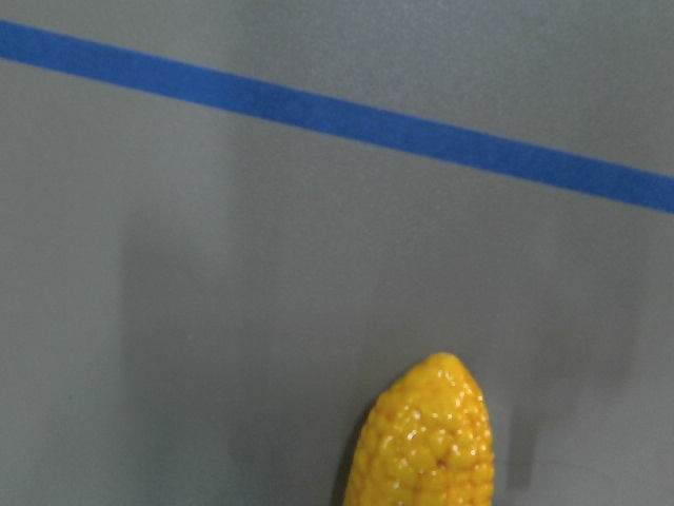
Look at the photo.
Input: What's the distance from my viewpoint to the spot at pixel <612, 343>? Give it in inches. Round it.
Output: 6 inches or so.
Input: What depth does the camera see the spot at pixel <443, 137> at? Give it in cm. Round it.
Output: It's 14 centimetres away.
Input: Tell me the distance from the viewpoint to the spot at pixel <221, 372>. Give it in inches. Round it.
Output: About 6 inches from the camera.
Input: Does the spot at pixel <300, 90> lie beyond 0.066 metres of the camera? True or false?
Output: True.
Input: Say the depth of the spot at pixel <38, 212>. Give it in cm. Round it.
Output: About 15 centimetres.
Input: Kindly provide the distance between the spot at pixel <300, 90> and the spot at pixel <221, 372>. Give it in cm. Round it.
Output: approx 9 centimetres
